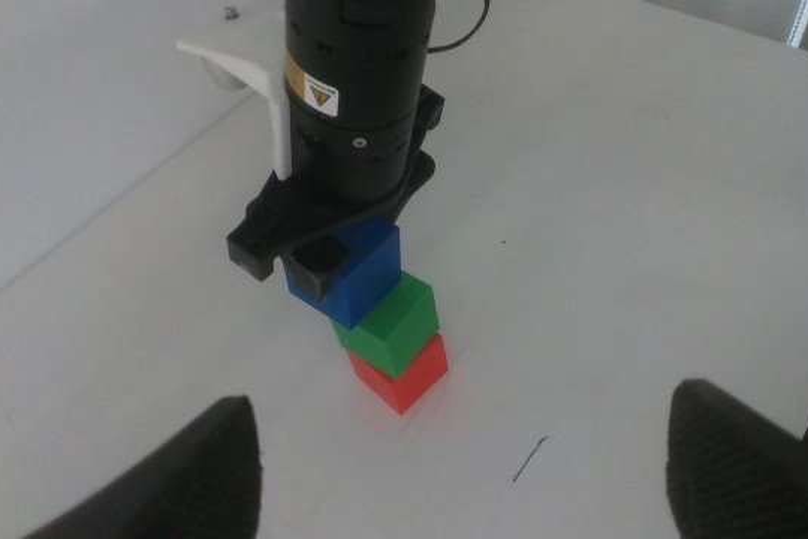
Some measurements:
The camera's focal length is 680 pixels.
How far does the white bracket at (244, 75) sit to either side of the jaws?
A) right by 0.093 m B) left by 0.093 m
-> B
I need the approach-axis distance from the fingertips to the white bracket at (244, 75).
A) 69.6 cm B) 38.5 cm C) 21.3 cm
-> C
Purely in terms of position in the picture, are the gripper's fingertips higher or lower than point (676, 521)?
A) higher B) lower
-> A
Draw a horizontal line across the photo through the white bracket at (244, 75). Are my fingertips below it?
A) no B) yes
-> B
